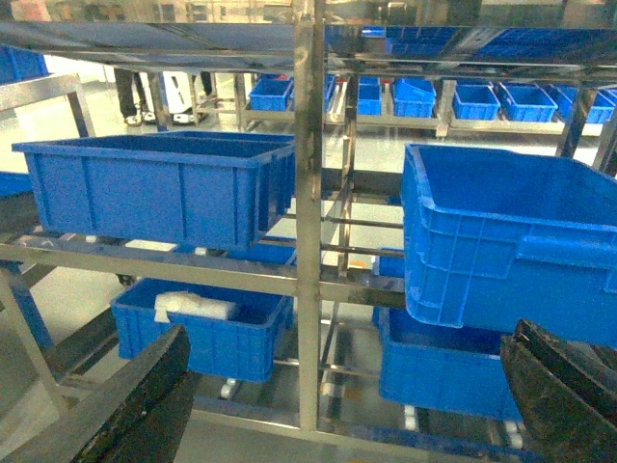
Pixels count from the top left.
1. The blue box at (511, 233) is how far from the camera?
About 438 mm
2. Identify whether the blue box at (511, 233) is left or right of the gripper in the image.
Right
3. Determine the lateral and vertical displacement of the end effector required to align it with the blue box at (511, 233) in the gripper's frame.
212 mm right; 145 mm down
